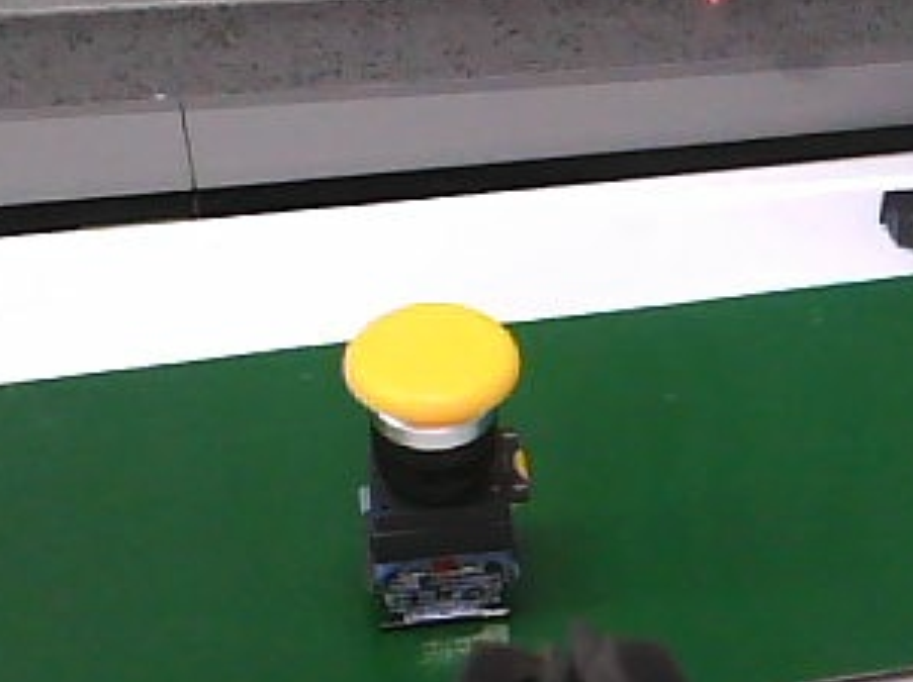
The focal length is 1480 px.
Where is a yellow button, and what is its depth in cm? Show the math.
Pixel: (429, 362)
Edges: (344, 365), (517, 365)
Span in pixels = 517 - 344 = 173 px
Actual span ~ 3.6 cm
Distance = focal length * actual span / span in pixels = 1480 * 3.6 / 173 = 30.8 cm
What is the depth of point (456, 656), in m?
0.35
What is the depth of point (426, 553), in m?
0.33
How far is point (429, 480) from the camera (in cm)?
32.3
